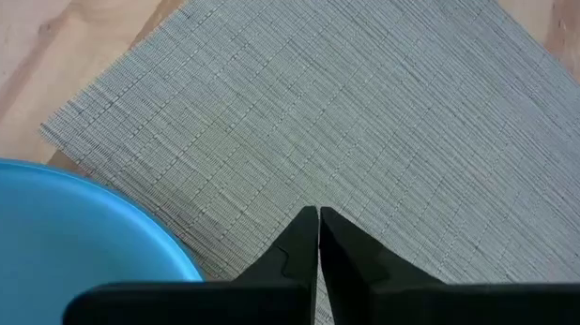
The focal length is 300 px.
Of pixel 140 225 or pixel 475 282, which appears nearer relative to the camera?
pixel 140 225

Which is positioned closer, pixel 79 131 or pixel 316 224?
pixel 316 224

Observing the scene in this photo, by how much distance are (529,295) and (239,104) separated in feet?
0.656

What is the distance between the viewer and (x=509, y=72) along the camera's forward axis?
0.286 m

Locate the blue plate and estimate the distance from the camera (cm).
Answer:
(73,229), 16.7 cm

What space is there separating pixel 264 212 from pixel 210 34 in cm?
13.4

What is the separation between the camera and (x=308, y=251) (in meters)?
0.070

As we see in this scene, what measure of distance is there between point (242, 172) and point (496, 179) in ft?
0.707

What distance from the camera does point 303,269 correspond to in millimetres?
62

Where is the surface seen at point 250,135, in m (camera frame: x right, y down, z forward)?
(-0.028, -0.019, 0.213)

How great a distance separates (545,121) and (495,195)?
0.333 ft

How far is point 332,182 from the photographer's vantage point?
0.221 metres

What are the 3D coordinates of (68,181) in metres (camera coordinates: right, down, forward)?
(-0.118, 0.010, 0.160)

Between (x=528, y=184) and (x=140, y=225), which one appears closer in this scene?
(x=140, y=225)

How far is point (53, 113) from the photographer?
0.609ft

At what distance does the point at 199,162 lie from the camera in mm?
201

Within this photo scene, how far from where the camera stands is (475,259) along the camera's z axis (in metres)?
0.238

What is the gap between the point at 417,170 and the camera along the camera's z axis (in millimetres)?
241
